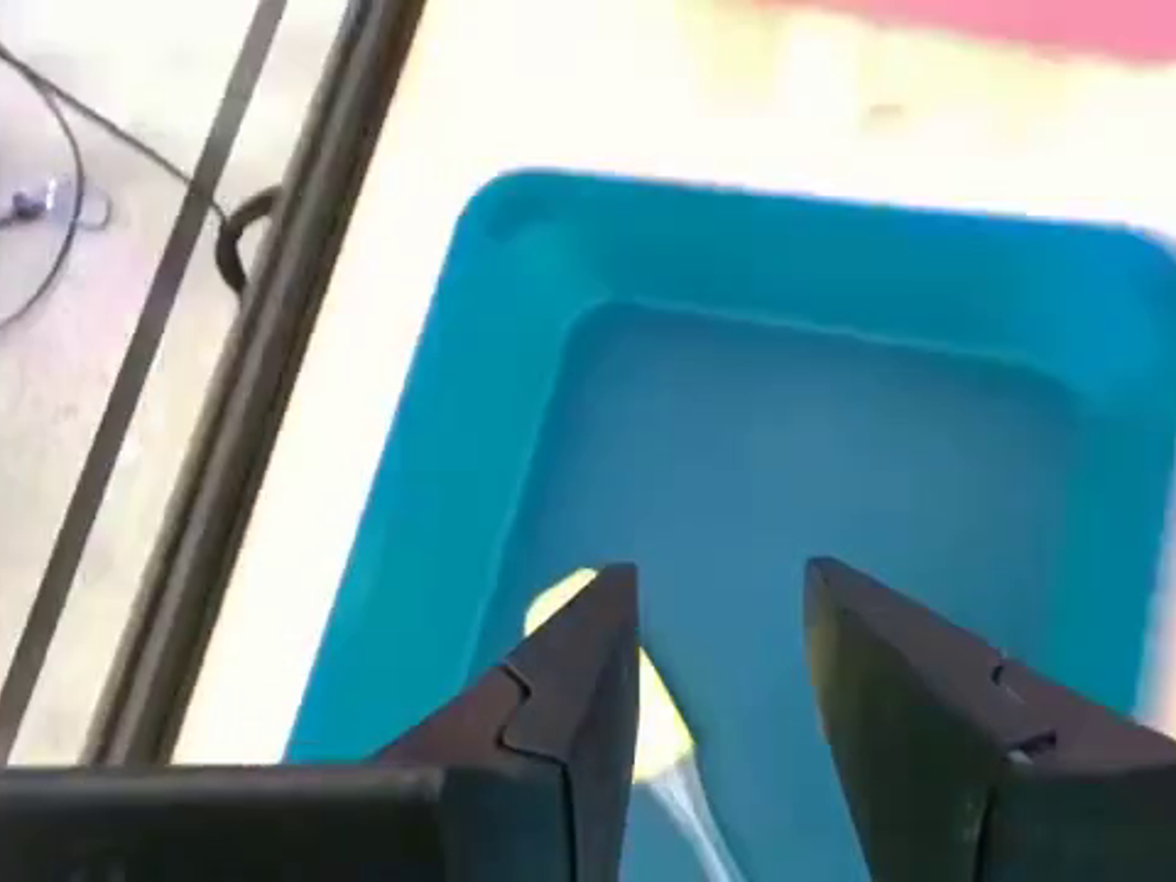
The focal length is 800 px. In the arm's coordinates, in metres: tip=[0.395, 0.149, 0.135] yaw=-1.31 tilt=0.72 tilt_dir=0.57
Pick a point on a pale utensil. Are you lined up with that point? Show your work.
Pale utensil: at (657, 728)
Where the gripper would land, going straight down: (797, 655)
Offset right in the image ≈ -0.042 m
Offset up in the image ≈ -0.020 m
Image right, in the arm's axes = (cos(yaw), sin(yaw)) = (cos(-1.31), sin(-1.31)) = (0.258, -0.966)
Image up, in the arm's axes = (-sin(yaw), cos(yaw)) = (0.966, 0.258)
Move = offset right * image right + offset up * image up = -0.042 * (0.258, -0.966) + (-0.020) * (0.966, 0.258) = (-0.030, 0.035) m
Target = tip + move = (0.395, 0.149) + (-0.030, 0.035) = (0.365, 0.184) m
Distance to move = sqrt((-0.030)^2 + 0.035^2) = 0.046 m
Lined up (within 0.02 m)? 0.046 >= 0.02, so no
